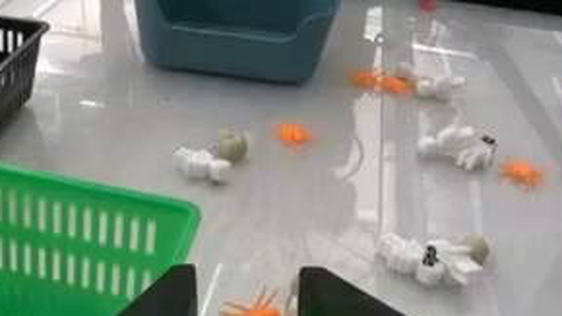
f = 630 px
what is distance of the spot at pixel (543, 252) to the camera
Reply in plain English.
Roughly 353 millimeters.

At what distance from the camera does the spot at pixel (198, 10) appear? Reply in plain English.
541 millimeters, roughly.

delta depth the spot at pixel (347, 84) vs the spot at pixel (530, 218)? Reply in plain English.
120 millimeters behind.

In this picture, how far from the camera is the spot at pixel (322, 37)? Reply in plain English.
469 millimeters from the camera.

